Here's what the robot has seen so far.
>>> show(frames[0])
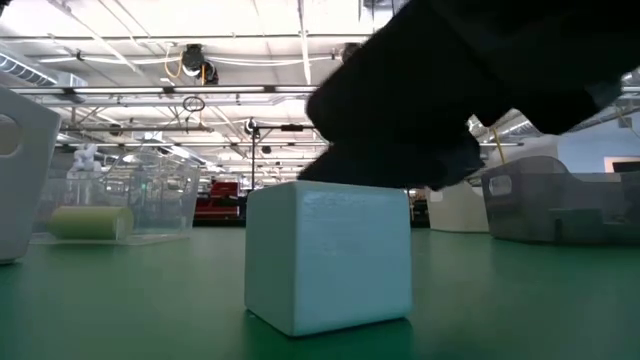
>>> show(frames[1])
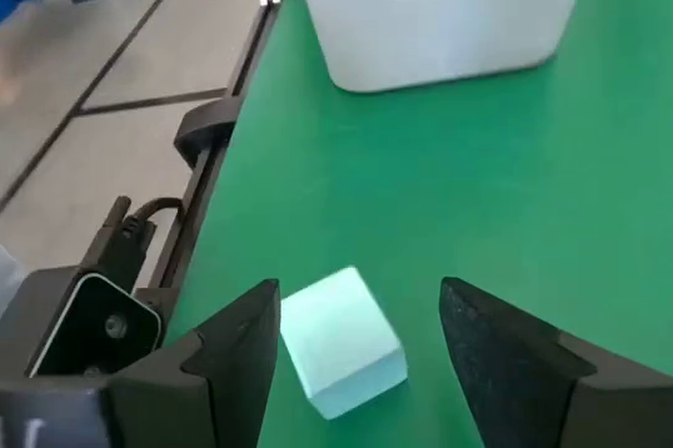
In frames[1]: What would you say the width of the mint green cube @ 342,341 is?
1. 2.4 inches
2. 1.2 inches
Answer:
2
